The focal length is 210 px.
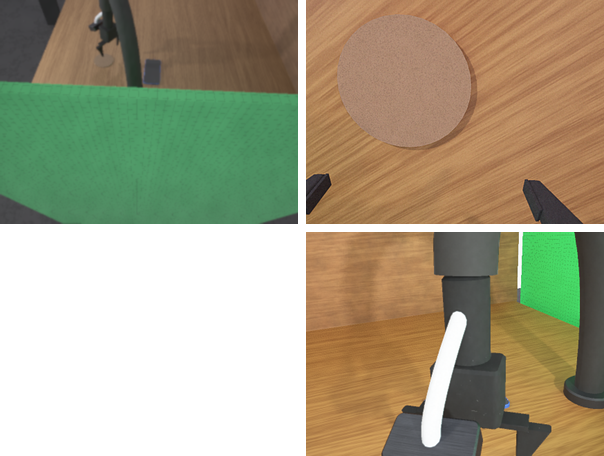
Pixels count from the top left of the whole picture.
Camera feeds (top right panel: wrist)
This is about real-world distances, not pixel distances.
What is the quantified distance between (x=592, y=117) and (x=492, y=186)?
91 millimetres

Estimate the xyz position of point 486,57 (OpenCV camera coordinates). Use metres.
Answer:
(0.021, -0.035, 0.138)

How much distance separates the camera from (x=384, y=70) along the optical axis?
136mm

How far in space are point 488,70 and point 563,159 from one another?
92 mm

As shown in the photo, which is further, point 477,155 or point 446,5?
point 477,155

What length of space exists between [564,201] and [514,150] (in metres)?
0.068

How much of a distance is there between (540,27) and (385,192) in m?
0.170

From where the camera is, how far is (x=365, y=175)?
0.553 ft

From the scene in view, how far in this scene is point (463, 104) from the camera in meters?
0.145

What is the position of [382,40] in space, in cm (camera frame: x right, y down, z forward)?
(-4.5, -4.5, 13.0)

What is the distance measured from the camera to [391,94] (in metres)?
0.142

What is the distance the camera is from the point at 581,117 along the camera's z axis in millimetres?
153

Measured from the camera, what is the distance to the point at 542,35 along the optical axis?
0.439 feet

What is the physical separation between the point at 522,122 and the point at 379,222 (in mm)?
154

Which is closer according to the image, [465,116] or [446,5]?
[446,5]

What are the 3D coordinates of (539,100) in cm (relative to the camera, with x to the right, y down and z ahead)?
(5.9, -0.8, 14.8)

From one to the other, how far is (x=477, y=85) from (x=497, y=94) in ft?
0.051

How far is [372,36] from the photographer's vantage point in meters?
0.129

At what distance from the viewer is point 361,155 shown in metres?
0.162

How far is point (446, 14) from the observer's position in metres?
0.129
